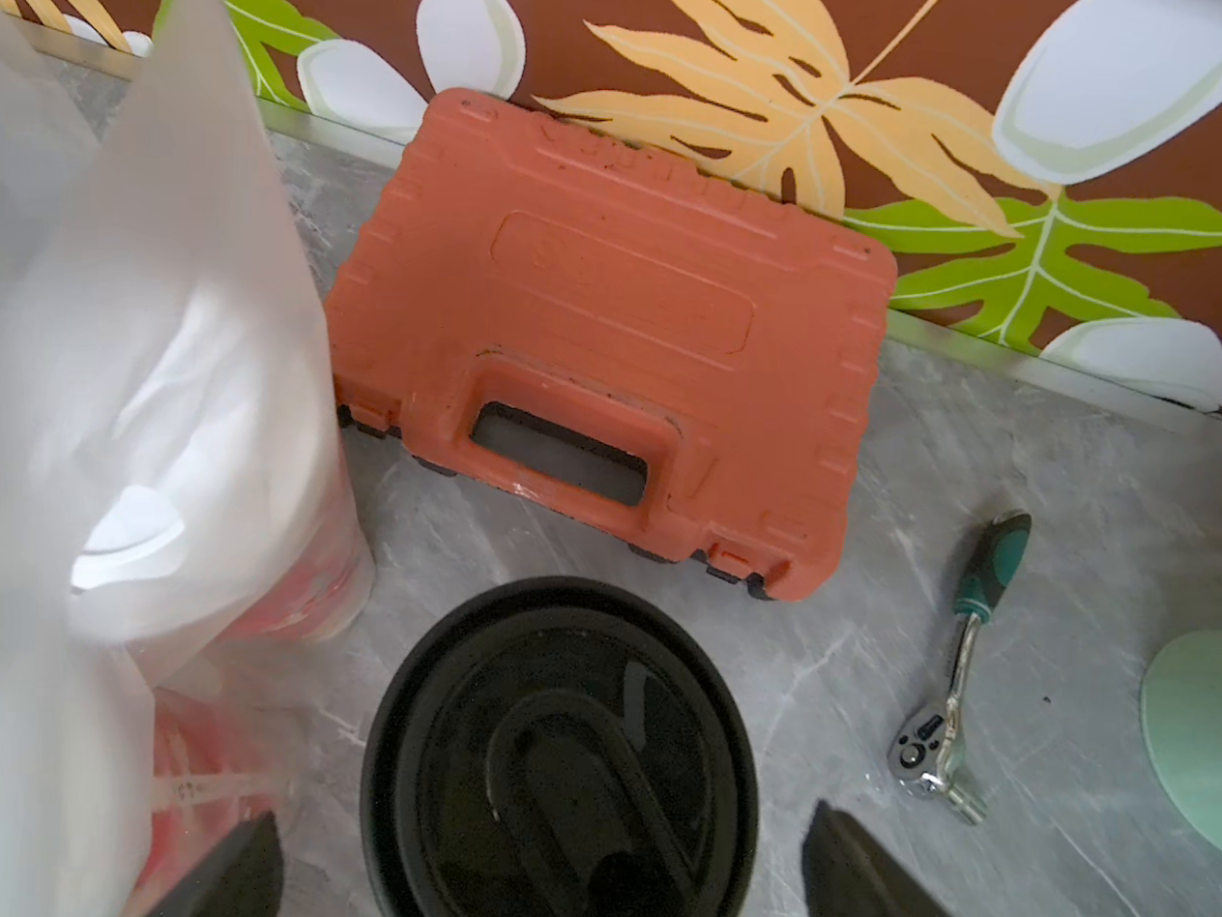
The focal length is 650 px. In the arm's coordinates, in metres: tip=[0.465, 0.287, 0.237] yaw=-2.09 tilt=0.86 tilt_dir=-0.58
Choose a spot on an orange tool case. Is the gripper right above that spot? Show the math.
Orange tool case: pixel (605, 340)
Spot straight below the gripper: (517, 835)
Error right in the picture ~ 0.046 m
Error up in the picture ~ 0.192 m
Picture right, in the arm's axes = (cos(yaw), sin(yaw)) = (cos(-2.09), sin(-2.09)) = (-0.496, -0.868)
Picture up, in the arm's axes = (-sin(yaw), cos(yaw)) = (0.868, -0.496)
Move = error right * picture right + error up * picture up = 0.046 * (-0.496, -0.868) + 0.192 * (0.868, -0.496) = (0.144, -0.135) m
New position = tip + move = (0.465, 0.287) + (0.144, -0.135) = (0.609, 0.152) m
Distance to move = sqrt(0.144**2 + (-0.135)**2) = 0.197 m
Lined up (within 0.02 m)? 0.197 >= 0.02, so no
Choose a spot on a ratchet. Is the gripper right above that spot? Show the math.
Ratchet: pixel (961, 669)
Spot straight below the gripper: (517, 835)
Error right in the picture ~ 0.222 m
Error up in the picture ~ 0.057 m
Picture right, in the arm's axes = (cos(yaw), sin(yaw)) = (cos(-2.09), sin(-2.09)) = (-0.496, -0.868)
Picture up, in the arm's axes = (-sin(yaw), cos(yaw)) = (0.868, -0.496)
Move = error right * picture right + error up * picture up = 0.222 * (-0.496, -0.868) + 0.057 * (0.868, -0.496) = (-0.061, -0.221) m
New position = tip + move = (0.465, 0.287) + (-0.061, -0.221) = (0.404, 0.066) m
Distance to move = sqrt((-0.061)**2 + (-0.221)**2) = 0.229 m
Lined up (within 0.02 m)? 0.229 >= 0.02, so no
